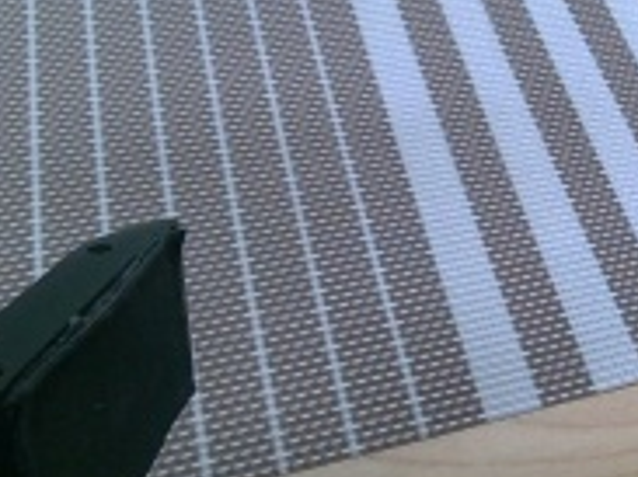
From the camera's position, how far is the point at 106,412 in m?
0.08

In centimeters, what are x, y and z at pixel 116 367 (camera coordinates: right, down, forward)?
(-2.0, 1.3, 8.1)

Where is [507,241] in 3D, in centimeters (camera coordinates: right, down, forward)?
(4.0, 0.1, 15.8)

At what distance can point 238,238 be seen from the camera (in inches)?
6.26

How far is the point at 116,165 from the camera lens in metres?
0.17

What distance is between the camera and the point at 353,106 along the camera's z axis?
176 mm

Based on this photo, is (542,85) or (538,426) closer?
(538,426)

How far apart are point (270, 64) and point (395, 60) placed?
0.03 m

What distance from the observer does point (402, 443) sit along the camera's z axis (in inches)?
5.40

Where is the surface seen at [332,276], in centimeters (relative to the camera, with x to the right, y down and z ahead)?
(0.3, 0.8, 15.4)

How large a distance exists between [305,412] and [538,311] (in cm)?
5.0

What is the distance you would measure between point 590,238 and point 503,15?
0.223 feet

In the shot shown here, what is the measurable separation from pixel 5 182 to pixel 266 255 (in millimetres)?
56

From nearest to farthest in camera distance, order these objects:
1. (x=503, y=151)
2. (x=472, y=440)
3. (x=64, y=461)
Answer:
(x=64, y=461)
(x=472, y=440)
(x=503, y=151)

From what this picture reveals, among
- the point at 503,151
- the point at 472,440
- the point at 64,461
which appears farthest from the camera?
the point at 503,151

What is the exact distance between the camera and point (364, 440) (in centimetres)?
13.8

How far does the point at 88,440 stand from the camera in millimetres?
76

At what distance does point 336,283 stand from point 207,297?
0.082 feet

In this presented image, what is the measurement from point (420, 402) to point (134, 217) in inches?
2.72

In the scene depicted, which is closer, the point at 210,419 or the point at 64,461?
the point at 64,461

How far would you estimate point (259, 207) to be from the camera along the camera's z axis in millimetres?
163

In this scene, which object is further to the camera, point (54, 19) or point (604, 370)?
point (54, 19)

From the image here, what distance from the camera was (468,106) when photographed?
176mm
